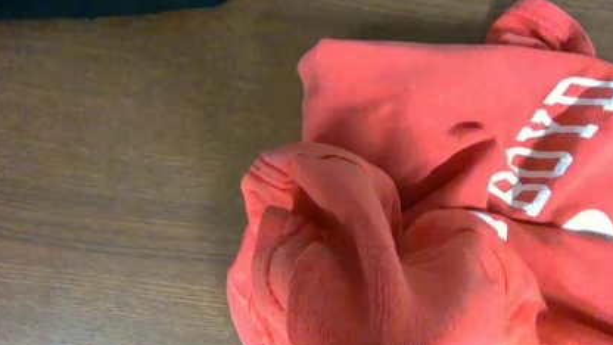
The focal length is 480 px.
- Give me the range from the camera to point (270, 65). Measure in mm.
- In camera coordinates, point (270, 65) has a depth of 299mm.
- Find the real distance, not the image one, between point (217, 24) and point (553, 98). Measure in mm.
- The distance of point (217, 24) from point (553, 98) is about 207mm.
- is the camera less than 400mm away from point (236, 142)
Return a boolean.
- true
- please estimate depth for point (217, 24)
Measure in mm.
- The distance between the camera and point (217, 24) comes out to 304mm.
